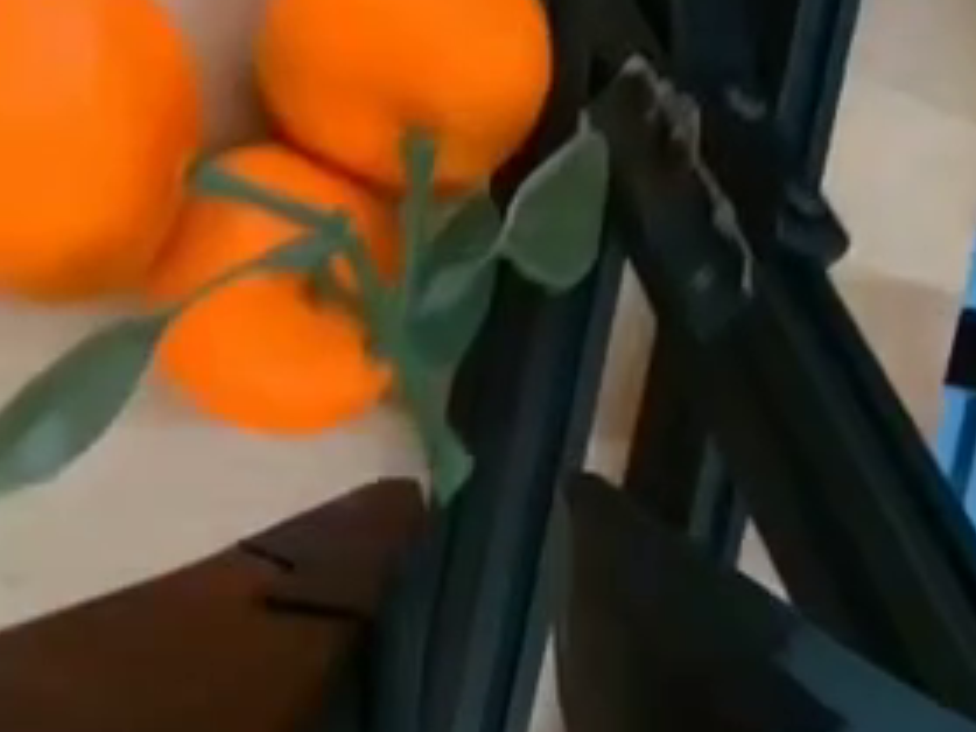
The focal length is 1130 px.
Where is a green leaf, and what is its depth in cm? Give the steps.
Pixel: (554, 225)
Edges: (541, 283), (570, 139)
Span in pixels = sqrt((570 - 541)^2 + (283 - 139)^2) = 147 px
True span ≈ 2.5 cm
Distance from the camera = focal length * true span / span in pixels = 1130 * 2.5 / 147 = 19.2 cm
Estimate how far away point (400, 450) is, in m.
0.21
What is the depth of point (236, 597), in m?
0.07
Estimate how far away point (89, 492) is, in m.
0.18
